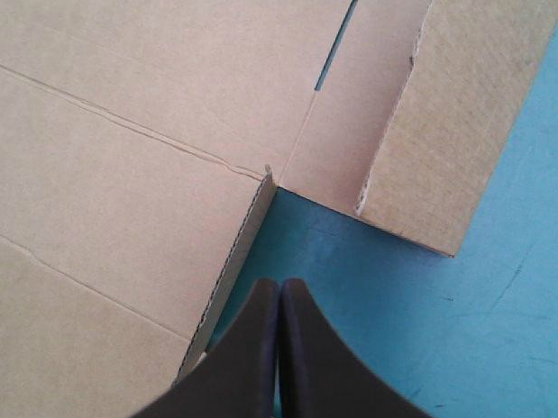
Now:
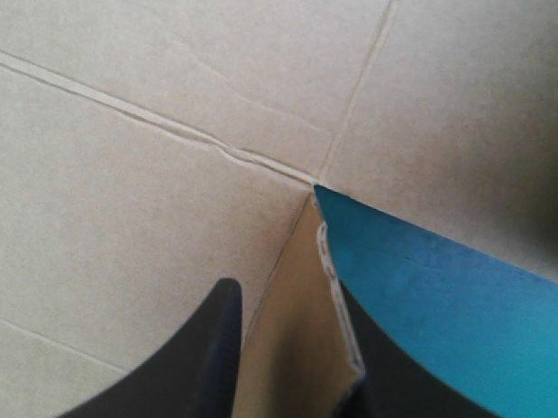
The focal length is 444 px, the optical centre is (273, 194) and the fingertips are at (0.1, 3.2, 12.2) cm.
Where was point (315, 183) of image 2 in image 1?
[277, 185]
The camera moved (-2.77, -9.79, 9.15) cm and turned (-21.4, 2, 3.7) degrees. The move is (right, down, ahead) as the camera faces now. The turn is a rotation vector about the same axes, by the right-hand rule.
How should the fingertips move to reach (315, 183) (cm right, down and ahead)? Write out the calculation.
Same point in image 1: (277, 185)
Lens distortion: small
Without the rotation = (277, 185) rotated by (21.4, -2, -3.7) degrees = (255, 10)
Parallax in y = 10 − 183 = -173 px
Pixels from centre = 10 − 194 = -184 px
Depth = (focal length × move down − pixels from centre × move ahead) ÷ parallax = (444 × (-9.79) − (-184) × 9.15) ÷ (-173) = (-4346.76 − (-1683.6)) ÷ (-173) = -2663.16 ÷ (-173) = 15.4 cm
Right of the camera = (x − centre x) × depth ÷ focal length = (315 − 273) × 15.4 ÷ 444 = 1.5 cm
Down from the camera = (y − centre y) × depth ÷ focal length = (183 − 194) × 15.4 ÷ 444 = -0.4 cm
From the fingertips = (right, down, depth) − fingertips = (1.5, -0.4, 15.4) − (0.1, 3.2, 12.2) = (1.4, -3.6, 3.2) cm
Would closing now pinch that exact spot? no
